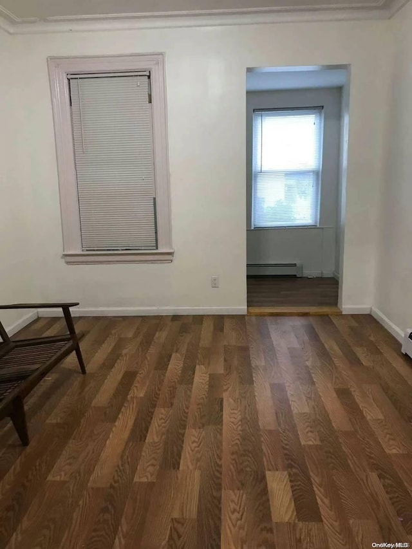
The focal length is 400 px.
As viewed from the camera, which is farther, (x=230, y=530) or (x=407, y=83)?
(x=407, y=83)

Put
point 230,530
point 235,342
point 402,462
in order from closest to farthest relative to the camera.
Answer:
point 230,530, point 402,462, point 235,342

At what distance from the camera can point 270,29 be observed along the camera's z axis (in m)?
3.68

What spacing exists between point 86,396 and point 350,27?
3.81 meters

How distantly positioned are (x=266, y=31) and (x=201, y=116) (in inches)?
37.1

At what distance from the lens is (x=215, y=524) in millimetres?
1599

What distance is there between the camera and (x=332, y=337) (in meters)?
3.52

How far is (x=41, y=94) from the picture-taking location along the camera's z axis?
3.87 metres

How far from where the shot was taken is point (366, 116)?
379 centimetres

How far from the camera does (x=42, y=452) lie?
2.06 metres

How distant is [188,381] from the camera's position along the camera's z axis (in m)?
2.78

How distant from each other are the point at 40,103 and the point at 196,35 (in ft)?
5.26

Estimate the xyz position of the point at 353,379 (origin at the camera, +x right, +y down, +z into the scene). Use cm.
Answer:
(101, 71, 275)

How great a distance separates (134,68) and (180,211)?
139 centimetres

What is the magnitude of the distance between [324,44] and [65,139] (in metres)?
2.59

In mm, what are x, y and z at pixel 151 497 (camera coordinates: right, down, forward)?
(-236, 965, 1749)

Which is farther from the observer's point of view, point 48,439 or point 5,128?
point 5,128

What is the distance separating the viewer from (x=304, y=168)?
5.89 meters

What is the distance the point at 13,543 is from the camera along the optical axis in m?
1.54

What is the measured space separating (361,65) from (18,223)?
11.7 ft

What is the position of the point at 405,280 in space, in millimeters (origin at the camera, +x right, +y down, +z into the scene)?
(1655, 53, 3344)

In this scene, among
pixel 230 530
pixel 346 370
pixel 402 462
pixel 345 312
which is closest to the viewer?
pixel 230 530
